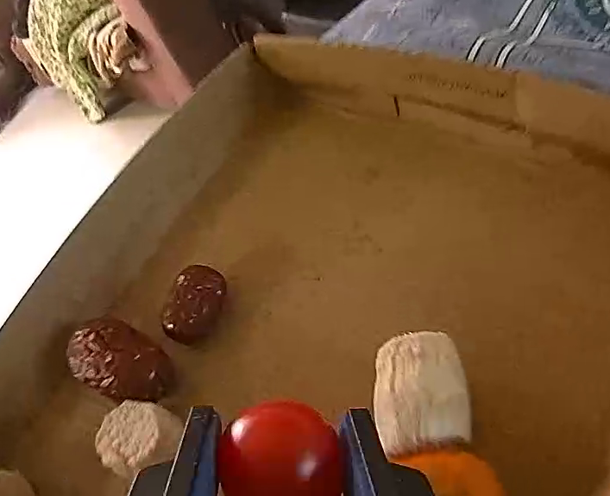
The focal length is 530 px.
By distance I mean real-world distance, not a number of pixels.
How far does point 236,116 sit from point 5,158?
8.244 ft

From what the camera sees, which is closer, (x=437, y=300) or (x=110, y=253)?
(x=437, y=300)

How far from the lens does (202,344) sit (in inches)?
7.46

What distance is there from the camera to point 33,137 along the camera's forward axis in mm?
2259

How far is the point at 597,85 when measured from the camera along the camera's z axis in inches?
8.24

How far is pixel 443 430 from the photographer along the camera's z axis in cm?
12.5

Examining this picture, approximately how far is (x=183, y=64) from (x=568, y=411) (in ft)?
4.73

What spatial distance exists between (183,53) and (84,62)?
61.4 cm

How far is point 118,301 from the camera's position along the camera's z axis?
0.22 meters

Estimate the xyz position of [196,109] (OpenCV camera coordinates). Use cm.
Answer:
(-4.8, -6.2, 22.7)

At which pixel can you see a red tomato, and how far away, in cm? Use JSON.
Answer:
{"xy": [280, 468], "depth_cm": 9.9}

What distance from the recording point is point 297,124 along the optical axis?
0.24 m

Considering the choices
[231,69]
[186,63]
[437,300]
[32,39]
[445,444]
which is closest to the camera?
[445,444]

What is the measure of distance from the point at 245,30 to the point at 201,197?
4.115ft

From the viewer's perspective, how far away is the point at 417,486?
0.291ft

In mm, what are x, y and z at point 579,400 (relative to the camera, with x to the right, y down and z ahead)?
(82, 43, 137)

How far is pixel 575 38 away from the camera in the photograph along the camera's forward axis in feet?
0.77

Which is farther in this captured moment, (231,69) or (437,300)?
(231,69)
